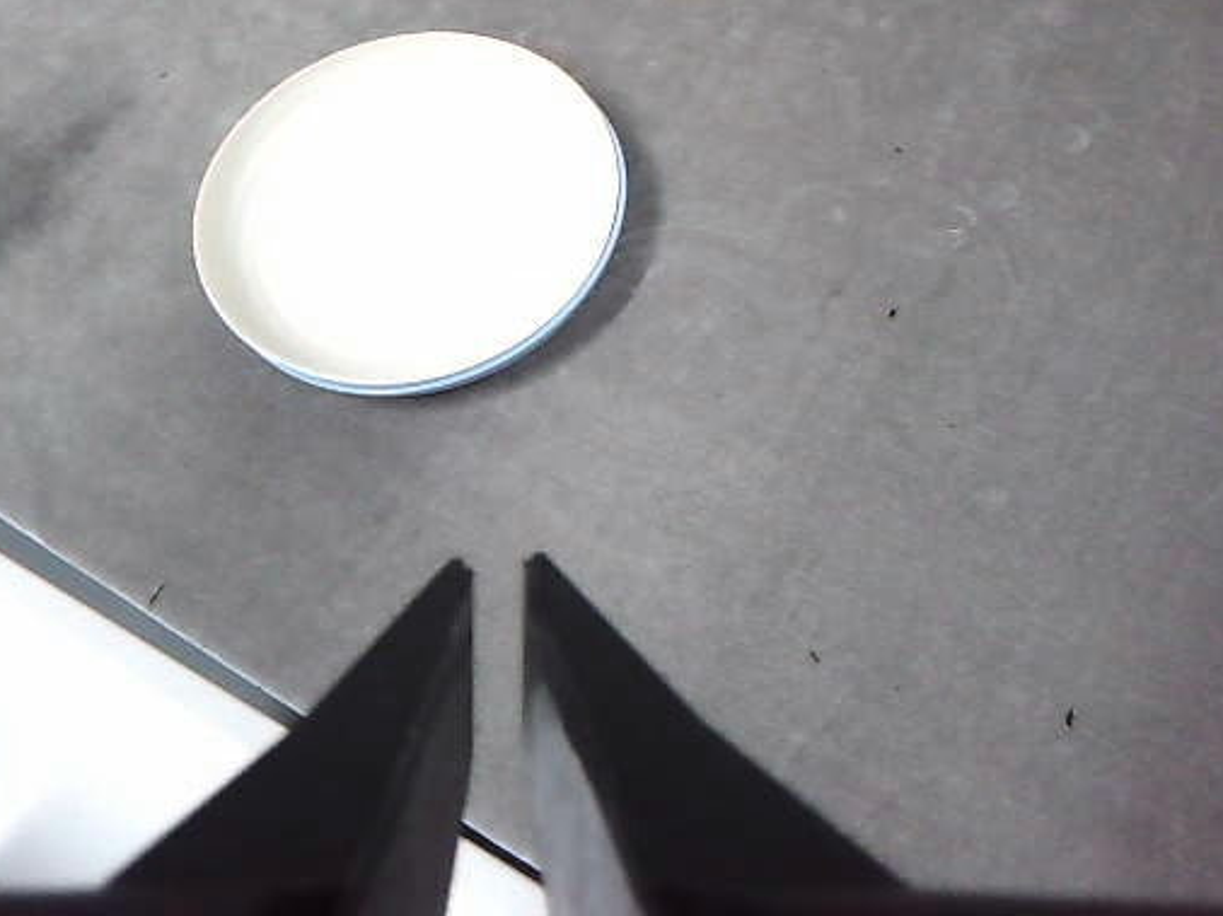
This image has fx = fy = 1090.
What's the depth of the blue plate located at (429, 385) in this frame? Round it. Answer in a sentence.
The depth is 0.46 meters.

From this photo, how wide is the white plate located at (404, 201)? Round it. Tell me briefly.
Roughly 0.20 meters.

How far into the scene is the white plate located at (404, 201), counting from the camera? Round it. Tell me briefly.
Depth: 0.54 meters.

